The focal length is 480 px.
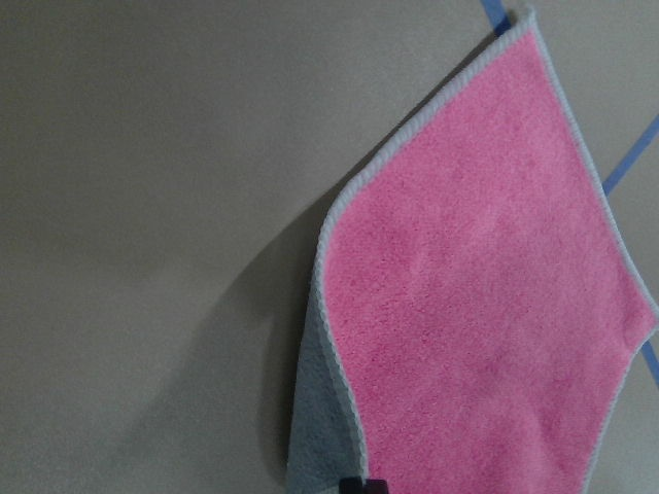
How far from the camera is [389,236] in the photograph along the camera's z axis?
0.742ft

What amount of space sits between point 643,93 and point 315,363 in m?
0.260

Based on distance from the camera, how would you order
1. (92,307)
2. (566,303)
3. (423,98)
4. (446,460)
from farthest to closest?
(566,303) → (446,460) → (423,98) → (92,307)

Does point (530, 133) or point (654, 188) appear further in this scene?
point (654, 188)

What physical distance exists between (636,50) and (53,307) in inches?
12.99

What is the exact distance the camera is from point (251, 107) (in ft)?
0.615

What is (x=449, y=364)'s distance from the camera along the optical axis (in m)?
0.259

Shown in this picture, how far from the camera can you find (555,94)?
0.253 meters

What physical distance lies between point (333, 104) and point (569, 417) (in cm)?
26.7

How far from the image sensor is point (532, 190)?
26.0 centimetres

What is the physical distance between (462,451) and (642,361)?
181mm

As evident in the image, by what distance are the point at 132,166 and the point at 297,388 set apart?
0.112 m

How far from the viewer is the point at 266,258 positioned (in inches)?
8.06

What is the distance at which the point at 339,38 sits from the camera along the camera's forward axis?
0.646ft

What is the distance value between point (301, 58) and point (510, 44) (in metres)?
0.110

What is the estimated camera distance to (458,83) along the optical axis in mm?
227

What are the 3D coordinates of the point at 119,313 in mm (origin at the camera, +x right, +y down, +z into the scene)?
(-80, 25, 183)

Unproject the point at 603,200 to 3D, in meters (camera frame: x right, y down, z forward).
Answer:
(0.165, -0.029, 0.286)

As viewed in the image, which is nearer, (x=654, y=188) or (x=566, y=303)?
(x=566, y=303)

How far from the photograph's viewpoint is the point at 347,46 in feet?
0.653

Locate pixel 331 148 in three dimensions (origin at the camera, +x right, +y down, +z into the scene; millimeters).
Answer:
(1, -43, 206)

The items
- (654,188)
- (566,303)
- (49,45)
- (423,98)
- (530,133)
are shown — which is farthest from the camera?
(654,188)

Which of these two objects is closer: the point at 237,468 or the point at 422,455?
the point at 237,468
